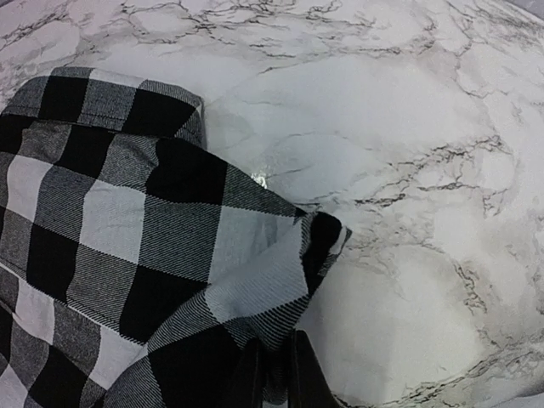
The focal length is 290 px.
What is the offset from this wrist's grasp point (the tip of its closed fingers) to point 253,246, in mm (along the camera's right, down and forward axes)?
(-7, -30, 49)

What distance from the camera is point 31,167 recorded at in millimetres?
148

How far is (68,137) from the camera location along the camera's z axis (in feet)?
0.500

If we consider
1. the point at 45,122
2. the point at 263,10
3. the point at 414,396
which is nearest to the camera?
the point at 414,396

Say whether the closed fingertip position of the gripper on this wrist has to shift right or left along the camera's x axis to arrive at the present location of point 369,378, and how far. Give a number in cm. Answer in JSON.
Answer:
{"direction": "right", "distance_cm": 5.7}

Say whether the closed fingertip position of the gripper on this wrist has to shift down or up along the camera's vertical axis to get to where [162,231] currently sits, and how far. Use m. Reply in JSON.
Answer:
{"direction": "up", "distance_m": 0.037}

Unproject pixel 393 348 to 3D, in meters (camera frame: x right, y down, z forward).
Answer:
(0.071, 0.081, 0.137)

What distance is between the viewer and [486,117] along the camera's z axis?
0.522ft

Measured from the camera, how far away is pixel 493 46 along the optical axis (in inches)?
6.72

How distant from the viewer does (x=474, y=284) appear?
0.141 metres

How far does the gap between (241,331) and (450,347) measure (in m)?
0.128

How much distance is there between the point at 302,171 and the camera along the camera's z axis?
15.5 cm

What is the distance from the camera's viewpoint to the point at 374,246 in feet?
0.483

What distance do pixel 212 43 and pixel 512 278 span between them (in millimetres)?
252

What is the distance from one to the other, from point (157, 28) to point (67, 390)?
0.248 meters

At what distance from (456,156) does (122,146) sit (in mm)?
199

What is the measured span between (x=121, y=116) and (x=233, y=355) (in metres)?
0.138

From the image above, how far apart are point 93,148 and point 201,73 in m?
0.079

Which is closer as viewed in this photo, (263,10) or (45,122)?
(45,122)

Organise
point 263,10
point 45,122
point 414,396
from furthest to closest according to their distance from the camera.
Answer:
point 263,10, point 45,122, point 414,396

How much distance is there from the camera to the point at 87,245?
14.2 cm

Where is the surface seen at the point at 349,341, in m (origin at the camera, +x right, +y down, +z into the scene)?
(0.045, 0.074, 0.139)

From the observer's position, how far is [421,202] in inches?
5.93

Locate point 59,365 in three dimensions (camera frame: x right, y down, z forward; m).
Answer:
(-0.127, 0.101, 0.129)

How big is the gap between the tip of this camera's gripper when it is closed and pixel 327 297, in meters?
0.059

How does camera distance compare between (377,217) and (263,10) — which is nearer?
(377,217)
